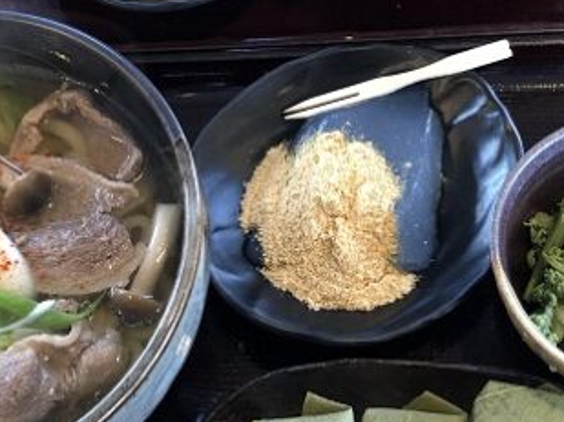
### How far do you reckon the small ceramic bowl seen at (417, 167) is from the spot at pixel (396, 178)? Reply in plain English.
I get 1.0 cm.

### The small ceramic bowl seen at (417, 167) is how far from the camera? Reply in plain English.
62.8 cm from the camera.

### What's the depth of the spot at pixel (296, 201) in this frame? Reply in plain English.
62.4 cm from the camera.

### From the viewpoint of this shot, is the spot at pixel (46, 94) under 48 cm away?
No

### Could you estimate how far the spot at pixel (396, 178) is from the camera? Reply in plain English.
62.7 cm or so.

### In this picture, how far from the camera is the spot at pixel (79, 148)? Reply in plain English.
Maybe 60.3 cm.

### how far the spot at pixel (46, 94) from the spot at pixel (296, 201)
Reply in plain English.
Just about 11.3 cm.

